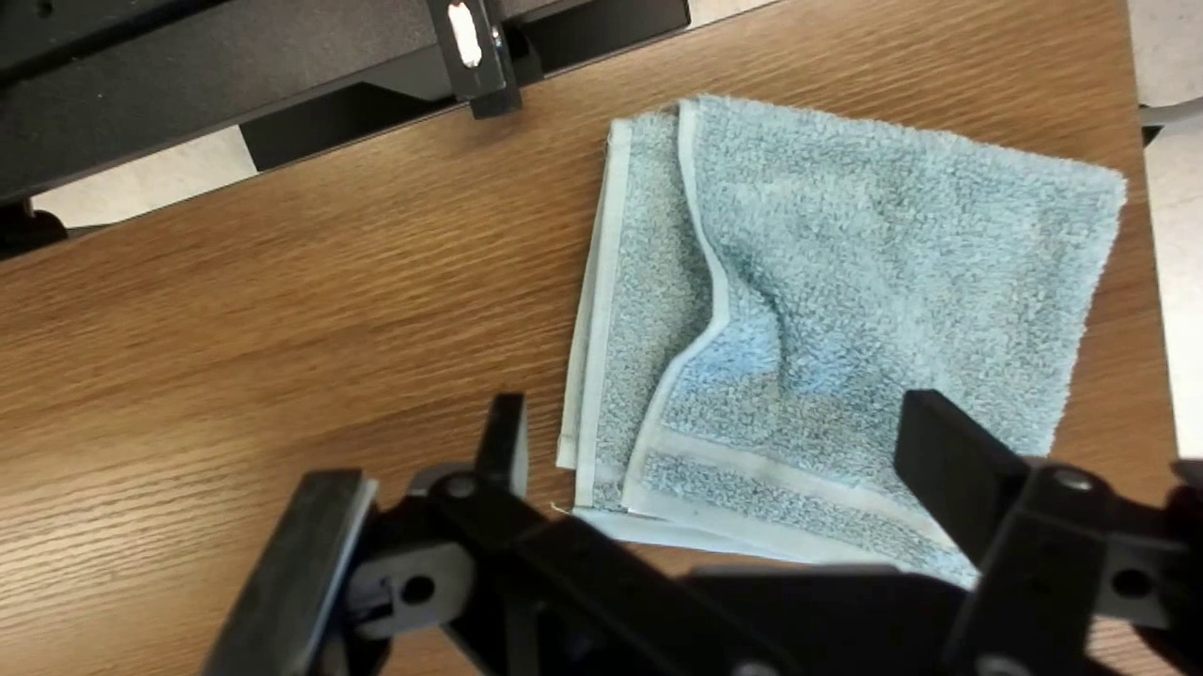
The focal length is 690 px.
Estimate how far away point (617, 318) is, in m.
0.27
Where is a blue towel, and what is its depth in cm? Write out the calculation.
Pixel: (912, 253)
Edges: (580, 302), (1070, 382)
Span in the image = √((1070 - 580)² + (382 - 302)²) = 496 px
Physical span ≈ 18.2 cm
Distance from the camera = focal length · physical span / span in the image = 690 · 18.2 / 496 = 25.3 cm
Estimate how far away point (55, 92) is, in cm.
25.6
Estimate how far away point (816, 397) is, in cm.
26.1
